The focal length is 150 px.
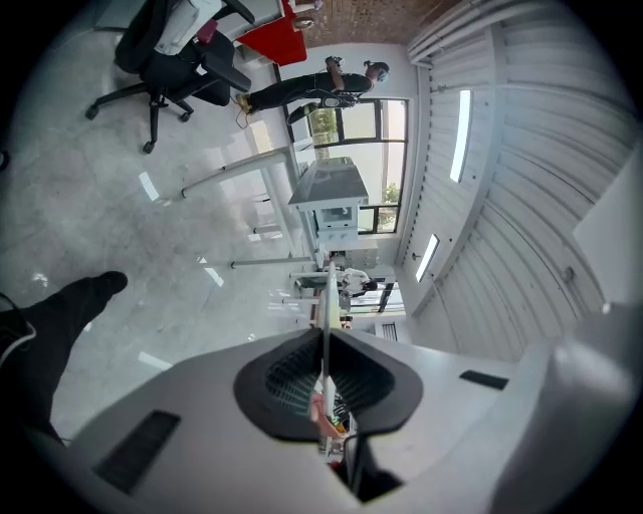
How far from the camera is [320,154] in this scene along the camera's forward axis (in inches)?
108.64

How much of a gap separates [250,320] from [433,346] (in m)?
3.249

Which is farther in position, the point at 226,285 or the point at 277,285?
the point at 277,285

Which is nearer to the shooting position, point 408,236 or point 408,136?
point 408,136

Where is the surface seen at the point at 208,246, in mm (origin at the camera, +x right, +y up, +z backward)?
(-718, 58, -817)

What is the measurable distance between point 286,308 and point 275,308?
0.989 ft

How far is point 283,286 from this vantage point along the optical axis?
1.907 metres

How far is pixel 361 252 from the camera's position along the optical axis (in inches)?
141.82

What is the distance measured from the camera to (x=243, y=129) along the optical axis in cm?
111.1

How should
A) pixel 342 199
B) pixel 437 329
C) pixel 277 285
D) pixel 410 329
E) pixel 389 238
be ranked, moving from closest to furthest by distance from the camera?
pixel 342 199 → pixel 277 285 → pixel 437 329 → pixel 410 329 → pixel 389 238

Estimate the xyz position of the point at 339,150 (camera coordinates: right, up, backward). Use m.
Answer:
(0.319, 2.130, -2.681)

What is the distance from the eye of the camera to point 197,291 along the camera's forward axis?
2.308ft

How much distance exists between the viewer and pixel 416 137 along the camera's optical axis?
212.7cm

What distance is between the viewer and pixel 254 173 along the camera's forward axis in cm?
135.2

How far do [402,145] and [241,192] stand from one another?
3120 mm

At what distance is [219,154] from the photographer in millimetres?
870

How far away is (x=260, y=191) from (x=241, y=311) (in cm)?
119.9
